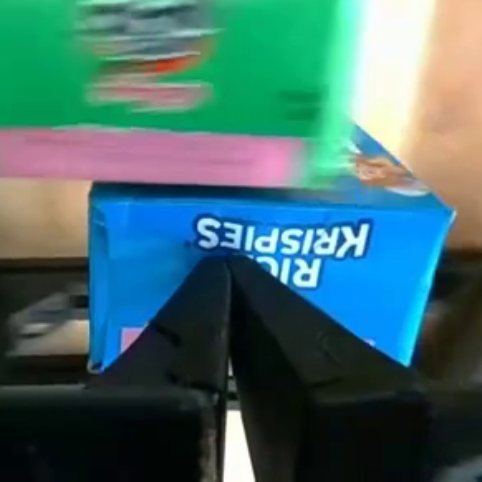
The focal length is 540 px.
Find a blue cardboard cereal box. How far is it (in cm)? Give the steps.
Pixel: (345, 241)
Edges: (89, 252), (442, 244)
Span in pixels = sqrt((442 - 89)^2 + (252 - 244)^2) = 353 px
Actual span: about 6.8 cm
Depth = focal length * actual span / span in pixels = 540 * 6.8 / 353 = 10.4 cm
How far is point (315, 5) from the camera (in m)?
0.086
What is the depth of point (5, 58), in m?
0.087
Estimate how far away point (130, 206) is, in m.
0.100
